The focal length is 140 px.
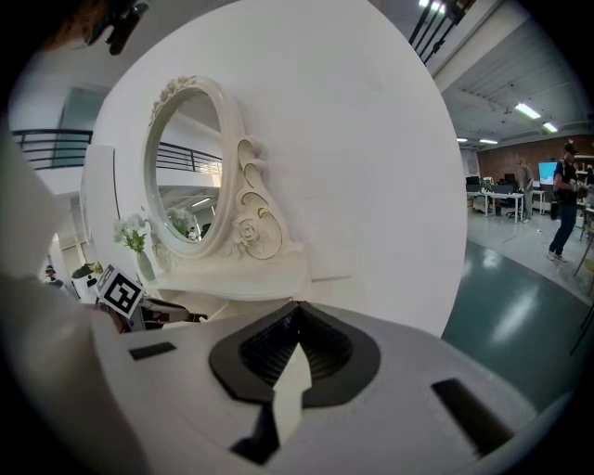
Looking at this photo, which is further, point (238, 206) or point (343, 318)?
point (238, 206)

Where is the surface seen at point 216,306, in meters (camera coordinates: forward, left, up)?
(0.350, 0.247, -0.220)

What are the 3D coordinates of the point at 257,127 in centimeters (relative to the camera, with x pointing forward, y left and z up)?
(32.9, 11.9, 29.4)

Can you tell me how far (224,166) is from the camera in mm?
311

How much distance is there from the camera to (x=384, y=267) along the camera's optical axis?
0.355 meters

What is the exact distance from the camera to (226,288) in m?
0.269

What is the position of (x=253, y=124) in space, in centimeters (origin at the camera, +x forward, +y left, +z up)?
(32.8, 13.1, 30.6)

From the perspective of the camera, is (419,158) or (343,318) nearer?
(343,318)

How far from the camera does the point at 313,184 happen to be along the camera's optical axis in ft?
1.125

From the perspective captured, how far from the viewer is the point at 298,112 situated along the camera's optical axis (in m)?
0.303

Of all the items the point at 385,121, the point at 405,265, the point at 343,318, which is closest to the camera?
the point at 343,318

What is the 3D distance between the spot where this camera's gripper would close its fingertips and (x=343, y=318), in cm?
4.5

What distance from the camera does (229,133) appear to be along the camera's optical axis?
28.9cm

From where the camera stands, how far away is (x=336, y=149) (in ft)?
1.027

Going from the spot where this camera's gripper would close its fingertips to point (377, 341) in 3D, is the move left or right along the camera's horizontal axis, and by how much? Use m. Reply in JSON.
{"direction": "right", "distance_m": 0.043}

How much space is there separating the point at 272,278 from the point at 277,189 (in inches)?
8.95

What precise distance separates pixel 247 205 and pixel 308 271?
0.238 meters

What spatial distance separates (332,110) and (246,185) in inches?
11.65

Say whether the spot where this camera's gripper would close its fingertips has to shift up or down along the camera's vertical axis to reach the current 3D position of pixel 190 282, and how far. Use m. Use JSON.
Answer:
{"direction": "down", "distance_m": 0.094}

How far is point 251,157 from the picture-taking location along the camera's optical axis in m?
0.310

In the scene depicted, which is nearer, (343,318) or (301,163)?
(343,318)

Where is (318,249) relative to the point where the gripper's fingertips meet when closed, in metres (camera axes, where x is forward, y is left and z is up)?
(0.271, -0.058, 0.008)

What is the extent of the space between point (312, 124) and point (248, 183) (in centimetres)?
22.3

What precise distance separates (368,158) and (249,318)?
0.387m

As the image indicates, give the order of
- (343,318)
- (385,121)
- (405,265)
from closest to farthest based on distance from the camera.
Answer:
(343,318) < (385,121) < (405,265)

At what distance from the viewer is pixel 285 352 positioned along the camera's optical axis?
0.082 metres

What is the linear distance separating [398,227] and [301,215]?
26.4cm
